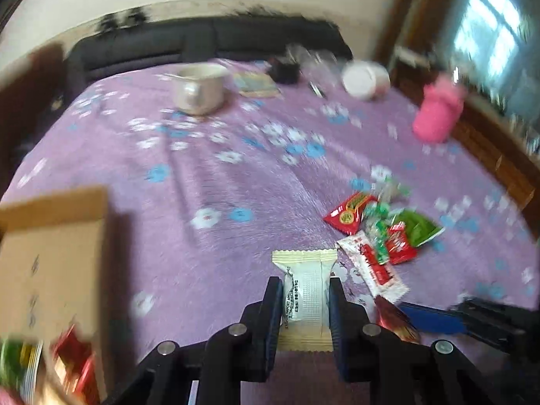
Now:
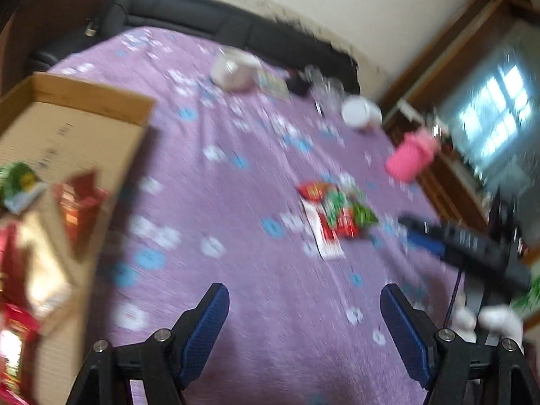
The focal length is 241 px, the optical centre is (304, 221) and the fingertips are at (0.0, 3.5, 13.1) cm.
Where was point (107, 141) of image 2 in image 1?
[75, 259]
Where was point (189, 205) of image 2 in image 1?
[195, 317]
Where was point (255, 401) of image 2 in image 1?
out of view
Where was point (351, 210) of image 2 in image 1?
[403, 229]
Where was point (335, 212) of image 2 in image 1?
[381, 237]
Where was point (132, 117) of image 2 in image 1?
[90, 214]
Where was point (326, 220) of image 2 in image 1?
[373, 254]
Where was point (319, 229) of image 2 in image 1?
[369, 271]
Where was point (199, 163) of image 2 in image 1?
[189, 243]
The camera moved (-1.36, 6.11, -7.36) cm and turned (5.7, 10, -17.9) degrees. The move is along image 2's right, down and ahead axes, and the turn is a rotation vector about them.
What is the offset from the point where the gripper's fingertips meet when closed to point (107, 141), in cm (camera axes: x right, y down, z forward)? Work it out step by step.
Match in image 1: (75, 259)
Lens distortion: too large to triangulate
Depth: about 16.6 cm
Right of the camera: about -19.3 cm
Down from the camera: about -7.8 cm
Offset = (right, down, depth) - fingertips = (-19.3, -7.8, 16.6) - (0.0, 3.5, 13.1) = (-19.3, -11.3, 3.5) cm
Between the fingers? no
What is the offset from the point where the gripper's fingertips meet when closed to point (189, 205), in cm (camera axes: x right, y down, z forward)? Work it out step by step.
Match in image 1: (195, 317)
Lens distortion: too large to triangulate
Depth: about 19.3 cm
Right of the camera: about -10.0 cm
Down from the camera: about -1.4 cm
Offset = (right, down, depth) - fingertips = (-10.0, -1.4, 19.3) - (0.0, 3.5, 13.1) = (-10.0, -4.9, 6.2) cm
Between the fingers? no
